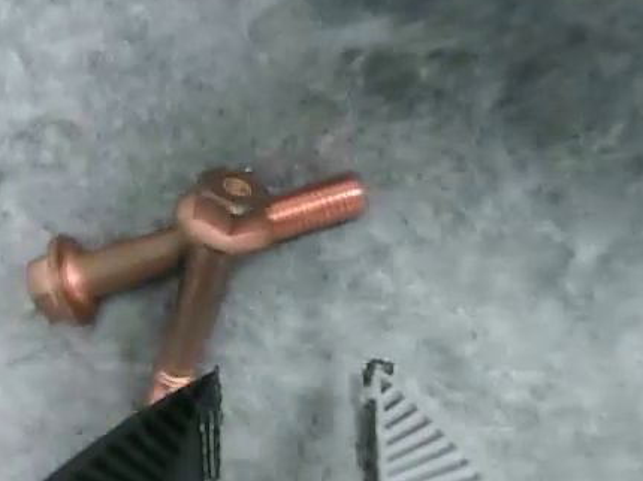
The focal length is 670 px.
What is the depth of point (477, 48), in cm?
12.3
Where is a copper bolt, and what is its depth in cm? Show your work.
Position in the image: (68, 281)
Edges: (27, 282), (166, 272)
Apparent size = sqrt((166 - 27)^2 + (282 - 272)^2) = 139 px
Actual size: about 3.0 cm
Depth = focal length * actual size / apparent size = 670 * 3.0 / 139 = 14.5 cm
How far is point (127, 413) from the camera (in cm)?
17.1
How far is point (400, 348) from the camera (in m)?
0.150
